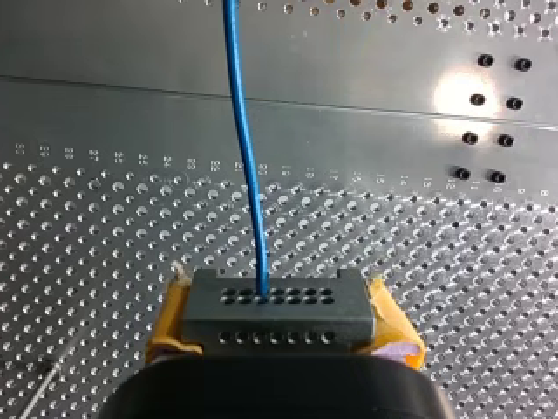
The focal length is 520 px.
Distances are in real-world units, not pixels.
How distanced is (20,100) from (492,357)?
0.472 meters

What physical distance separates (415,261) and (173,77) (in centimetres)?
25.8

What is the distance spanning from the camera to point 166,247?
0.456 m

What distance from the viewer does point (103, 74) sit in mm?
415

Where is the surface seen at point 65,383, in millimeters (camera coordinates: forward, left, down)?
(491, 202, 164)

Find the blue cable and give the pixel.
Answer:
[244, 138]

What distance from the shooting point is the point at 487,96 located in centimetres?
42.8

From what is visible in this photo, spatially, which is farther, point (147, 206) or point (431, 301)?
point (431, 301)

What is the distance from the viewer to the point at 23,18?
15.83 inches

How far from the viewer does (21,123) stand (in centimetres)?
42.3

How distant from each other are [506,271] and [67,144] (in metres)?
0.394

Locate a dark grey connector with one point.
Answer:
[278,309]

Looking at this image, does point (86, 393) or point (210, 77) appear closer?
point (210, 77)

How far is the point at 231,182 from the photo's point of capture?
0.442 m

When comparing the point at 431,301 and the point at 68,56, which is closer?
the point at 68,56

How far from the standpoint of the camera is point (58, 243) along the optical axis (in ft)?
1.484

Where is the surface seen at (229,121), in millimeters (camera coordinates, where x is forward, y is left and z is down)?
(428, 40, -72)

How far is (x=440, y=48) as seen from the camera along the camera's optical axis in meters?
0.417

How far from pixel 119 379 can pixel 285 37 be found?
1.124ft
